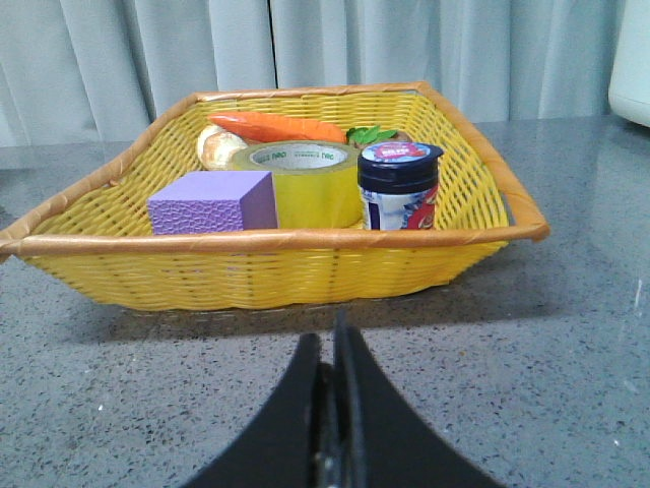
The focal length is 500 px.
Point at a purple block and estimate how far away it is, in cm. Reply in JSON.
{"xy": [201, 202], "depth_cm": 29.0}
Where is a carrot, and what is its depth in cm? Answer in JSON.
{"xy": [258, 126], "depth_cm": 50.1}
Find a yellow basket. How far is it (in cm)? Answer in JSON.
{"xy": [123, 253], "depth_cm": 25.2}
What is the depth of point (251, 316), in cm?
30.2
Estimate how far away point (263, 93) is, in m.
0.59
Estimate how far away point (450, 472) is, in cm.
6.3
